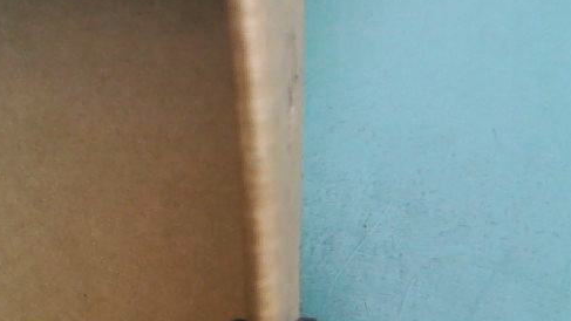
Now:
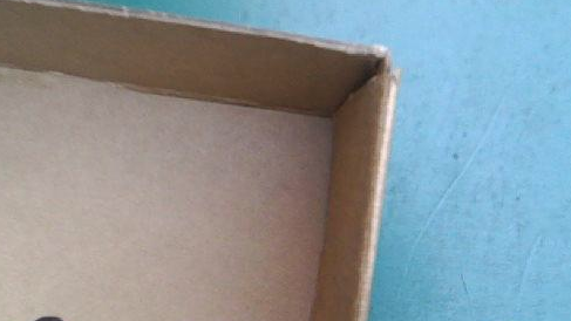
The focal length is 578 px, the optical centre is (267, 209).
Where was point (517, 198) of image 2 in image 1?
[401, 254]
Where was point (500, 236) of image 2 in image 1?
[390, 276]
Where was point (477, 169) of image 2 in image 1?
[377, 234]
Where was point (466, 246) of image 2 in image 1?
[368, 281]
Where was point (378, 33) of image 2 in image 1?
[323, 152]
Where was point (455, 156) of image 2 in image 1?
[364, 225]
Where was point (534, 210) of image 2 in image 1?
[411, 262]
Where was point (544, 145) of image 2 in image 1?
[418, 224]
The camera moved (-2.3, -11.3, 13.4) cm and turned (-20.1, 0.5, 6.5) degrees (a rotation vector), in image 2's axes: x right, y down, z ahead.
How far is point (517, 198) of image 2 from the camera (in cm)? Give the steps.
In image 1: (401, 254)
Lens distortion: small
Without the rotation = (401, 254) rotated by (20.1, -0.5, -6.5) degrees = (393, 31)
Parallax in y = 31 - 198 = -167 px
Pixels from centre = 31 - 209 = -178 px
Depth = (focal length * move down - pixels from centre * move ahead) / parallax = (578 * (-11.3) - (-178) * 13.4) / (-167) = (-6531.4 - (-2385.2)) / (-167) = -4146.2 / (-167) = 24.8 cm
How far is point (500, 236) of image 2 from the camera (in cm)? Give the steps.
In image 1: (390, 276)
Lens distortion: small
Without the rotation = (390, 276) rotated by (20.1, -0.5, -6.5) degrees = (383, 56)
Parallax in y = 56 - 236 = -180 px
Pixels from centre = 56 - 209 = -153 px
Depth = (focal length * move down - pixels from centre * move ahead) / parallax = (578 * (-11.3) - (-153) * 13.4) / (-180) = (-6531.4 - (-2050.2)) / (-180) = -4481.2 / (-180) = 24.9 cm
